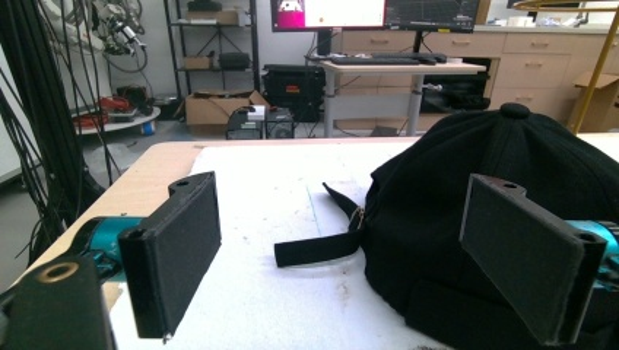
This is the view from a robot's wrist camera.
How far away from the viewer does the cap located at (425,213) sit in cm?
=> 19.6 cm
